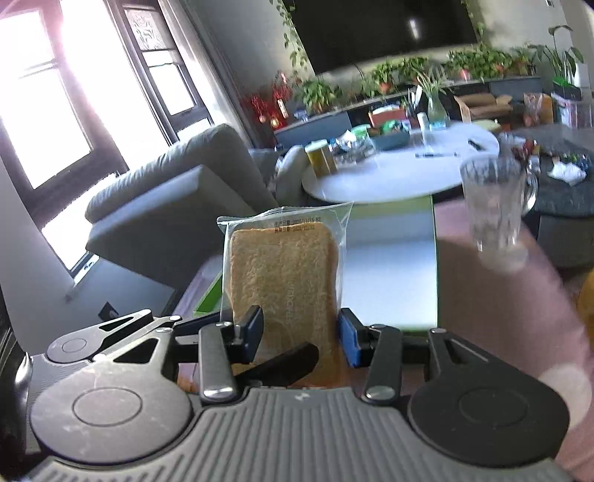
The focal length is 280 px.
* **the spot at (149, 55) z distance from camera:** 1.51 m
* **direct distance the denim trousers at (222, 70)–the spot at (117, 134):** denim trousers not visible
